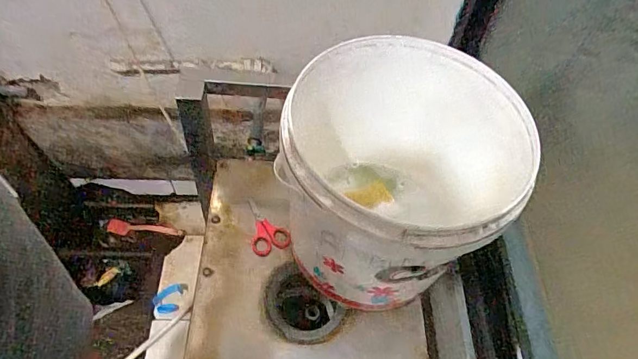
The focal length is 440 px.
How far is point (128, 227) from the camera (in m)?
1.603
